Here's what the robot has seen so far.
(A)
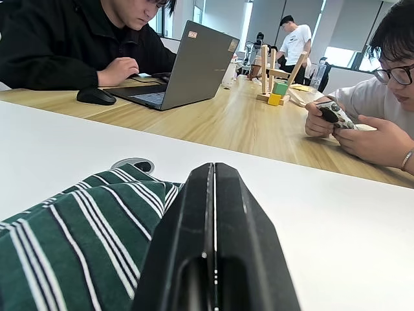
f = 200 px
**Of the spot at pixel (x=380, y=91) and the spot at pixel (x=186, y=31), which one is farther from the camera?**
the spot at pixel (x=380, y=91)

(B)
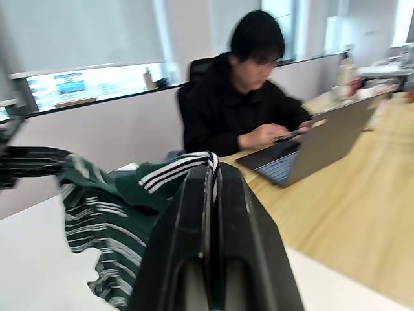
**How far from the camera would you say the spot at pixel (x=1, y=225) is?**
about 63.4 cm

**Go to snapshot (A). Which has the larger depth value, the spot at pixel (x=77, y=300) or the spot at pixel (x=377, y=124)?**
the spot at pixel (x=377, y=124)

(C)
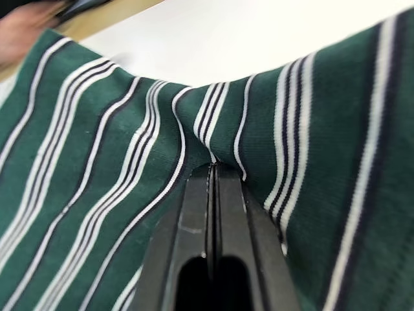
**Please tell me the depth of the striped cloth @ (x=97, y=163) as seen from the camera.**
about 11.3 cm

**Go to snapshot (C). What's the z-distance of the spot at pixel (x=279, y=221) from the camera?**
about 7.7 cm

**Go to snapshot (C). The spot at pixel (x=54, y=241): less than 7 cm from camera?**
no

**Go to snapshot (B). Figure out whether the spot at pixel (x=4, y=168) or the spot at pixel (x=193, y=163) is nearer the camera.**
the spot at pixel (x=193, y=163)

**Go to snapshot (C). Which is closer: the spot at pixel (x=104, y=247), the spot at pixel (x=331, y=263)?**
the spot at pixel (x=331, y=263)

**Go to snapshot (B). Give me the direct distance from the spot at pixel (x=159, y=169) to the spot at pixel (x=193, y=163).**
about 2.0 cm

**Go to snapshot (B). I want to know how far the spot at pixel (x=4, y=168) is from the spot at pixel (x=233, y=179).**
about 26.9 cm

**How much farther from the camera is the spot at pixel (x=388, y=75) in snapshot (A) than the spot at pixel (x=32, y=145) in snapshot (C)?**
34.3 cm

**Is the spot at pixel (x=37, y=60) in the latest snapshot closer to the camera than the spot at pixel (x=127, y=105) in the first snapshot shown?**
yes

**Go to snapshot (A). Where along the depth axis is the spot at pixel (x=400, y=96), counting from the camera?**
about 48.3 cm

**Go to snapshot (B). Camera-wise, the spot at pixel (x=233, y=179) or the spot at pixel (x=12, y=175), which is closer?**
the spot at pixel (x=233, y=179)

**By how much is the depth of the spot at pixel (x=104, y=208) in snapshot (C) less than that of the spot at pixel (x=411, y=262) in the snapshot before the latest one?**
24.5 cm

